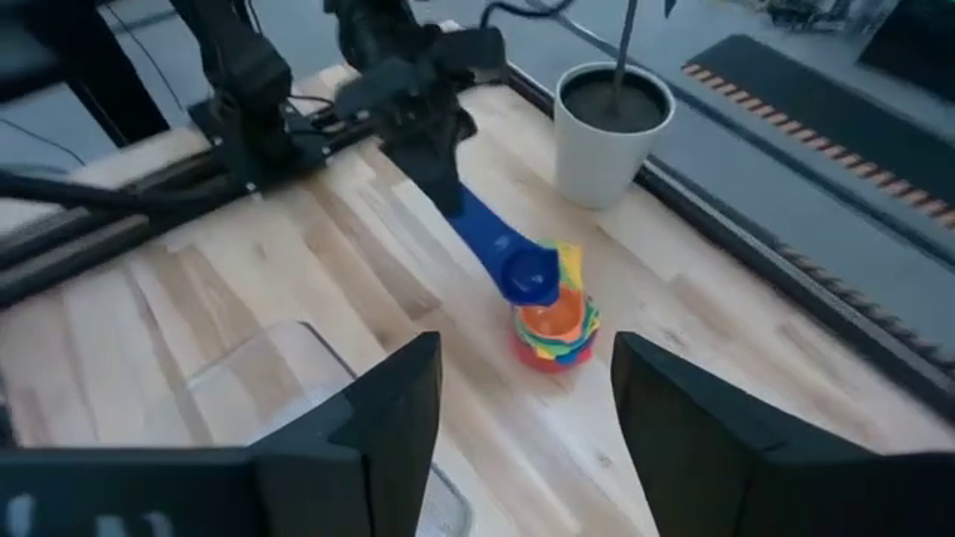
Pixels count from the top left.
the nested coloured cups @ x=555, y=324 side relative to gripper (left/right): Right.
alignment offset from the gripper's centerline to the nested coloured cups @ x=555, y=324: Right: 2.3 inches, then down: 6.1 inches.
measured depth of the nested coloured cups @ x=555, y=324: 18.4 inches.
